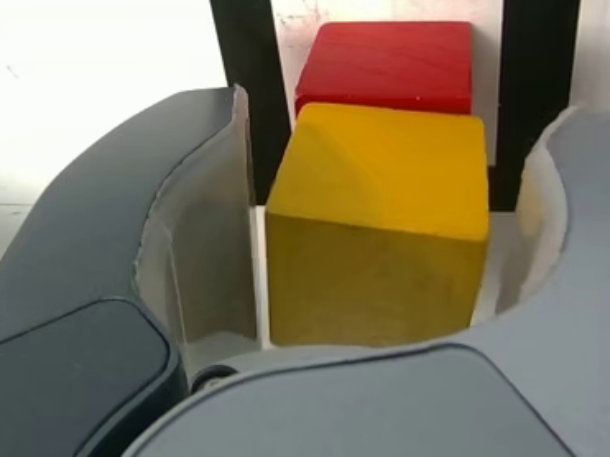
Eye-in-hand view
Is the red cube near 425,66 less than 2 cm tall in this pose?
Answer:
Nope
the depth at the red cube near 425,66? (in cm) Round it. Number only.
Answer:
15
